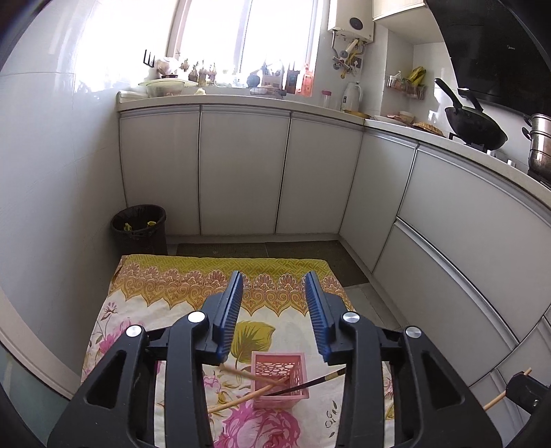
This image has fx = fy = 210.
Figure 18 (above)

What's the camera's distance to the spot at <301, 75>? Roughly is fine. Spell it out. one hundred twenty-six centimetres
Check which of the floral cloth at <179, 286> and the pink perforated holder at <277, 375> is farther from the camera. the floral cloth
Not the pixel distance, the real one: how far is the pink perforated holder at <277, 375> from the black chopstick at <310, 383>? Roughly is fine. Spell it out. nine centimetres
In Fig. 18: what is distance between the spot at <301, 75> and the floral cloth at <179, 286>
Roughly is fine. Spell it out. one hundred fifty-three centimetres
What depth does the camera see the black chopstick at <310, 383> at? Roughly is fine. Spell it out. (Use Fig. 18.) twenty-two centimetres
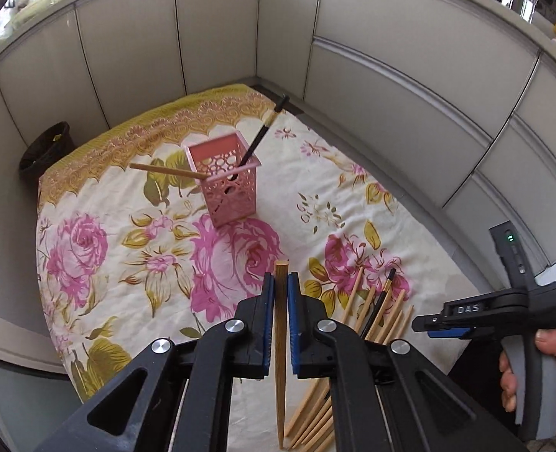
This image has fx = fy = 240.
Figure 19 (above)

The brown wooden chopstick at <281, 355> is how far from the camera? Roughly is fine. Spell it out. fourteen centimetres
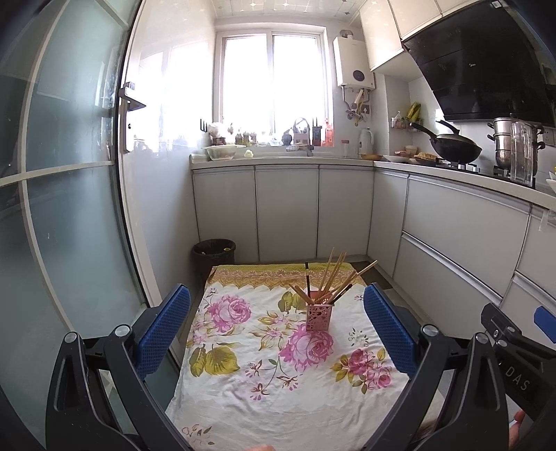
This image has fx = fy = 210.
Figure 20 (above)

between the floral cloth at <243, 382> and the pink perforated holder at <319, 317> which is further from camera the pink perforated holder
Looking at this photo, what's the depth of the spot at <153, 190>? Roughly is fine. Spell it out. seventy-six centimetres
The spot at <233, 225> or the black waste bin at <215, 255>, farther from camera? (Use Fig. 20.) the spot at <233, 225>
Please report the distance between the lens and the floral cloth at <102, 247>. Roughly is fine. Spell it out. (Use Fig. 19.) thirty centimetres
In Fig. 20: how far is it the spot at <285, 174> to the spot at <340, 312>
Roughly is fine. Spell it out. ninety-two centimetres
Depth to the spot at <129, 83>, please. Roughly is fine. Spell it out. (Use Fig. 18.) sixty-eight centimetres
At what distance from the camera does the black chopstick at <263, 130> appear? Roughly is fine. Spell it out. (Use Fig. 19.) twenty-five centimetres
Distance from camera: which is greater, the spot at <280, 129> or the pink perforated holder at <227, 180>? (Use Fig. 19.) the spot at <280, 129>
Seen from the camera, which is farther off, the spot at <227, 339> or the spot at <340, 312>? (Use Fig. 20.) the spot at <340, 312>
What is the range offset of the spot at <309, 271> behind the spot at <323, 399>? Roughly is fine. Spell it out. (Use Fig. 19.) nine centimetres
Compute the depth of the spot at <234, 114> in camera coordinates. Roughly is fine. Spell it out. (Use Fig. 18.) eighty-two centimetres
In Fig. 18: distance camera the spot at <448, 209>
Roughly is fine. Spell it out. fifty-four centimetres
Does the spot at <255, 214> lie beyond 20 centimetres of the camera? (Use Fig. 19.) yes
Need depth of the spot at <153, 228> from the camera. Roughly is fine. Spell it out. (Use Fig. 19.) thirty-two centimetres
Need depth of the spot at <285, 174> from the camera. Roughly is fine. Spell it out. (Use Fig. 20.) one hundred thirty-one centimetres
